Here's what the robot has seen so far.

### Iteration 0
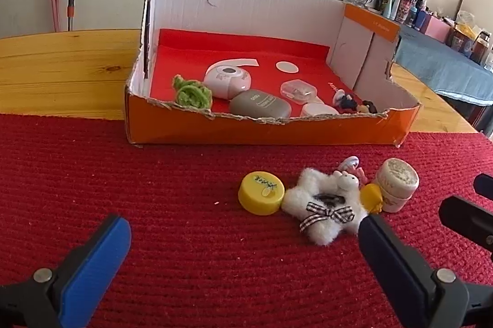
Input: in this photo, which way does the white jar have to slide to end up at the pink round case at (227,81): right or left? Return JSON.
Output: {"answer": "left"}
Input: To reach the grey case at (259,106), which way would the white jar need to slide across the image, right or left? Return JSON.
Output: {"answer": "left"}

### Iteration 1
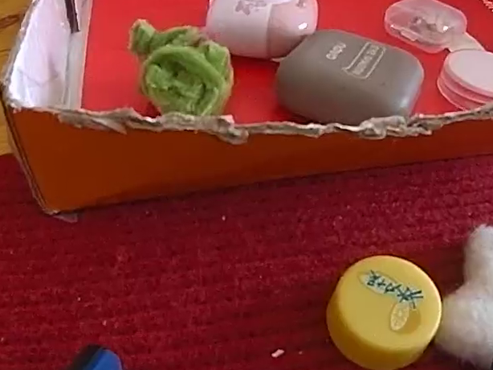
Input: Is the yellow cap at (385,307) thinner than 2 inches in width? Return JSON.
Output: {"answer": true}
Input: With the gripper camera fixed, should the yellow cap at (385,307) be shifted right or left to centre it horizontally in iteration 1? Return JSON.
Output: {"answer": "left"}
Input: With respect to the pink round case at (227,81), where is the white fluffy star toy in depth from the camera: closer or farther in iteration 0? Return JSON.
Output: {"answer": "closer"}
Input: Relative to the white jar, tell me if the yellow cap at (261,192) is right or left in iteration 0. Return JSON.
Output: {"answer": "left"}
